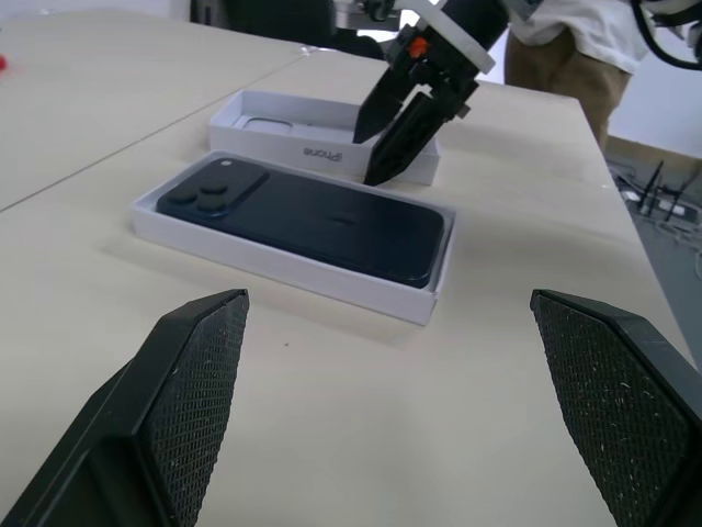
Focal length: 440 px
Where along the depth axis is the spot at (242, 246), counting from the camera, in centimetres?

22.2 centimetres

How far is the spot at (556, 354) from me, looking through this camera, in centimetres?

9.0 centimetres

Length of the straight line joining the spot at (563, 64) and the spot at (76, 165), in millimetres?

995 millimetres

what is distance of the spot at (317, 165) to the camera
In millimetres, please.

333 millimetres

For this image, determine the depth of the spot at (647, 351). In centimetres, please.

6.7 centimetres

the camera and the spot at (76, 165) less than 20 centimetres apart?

no

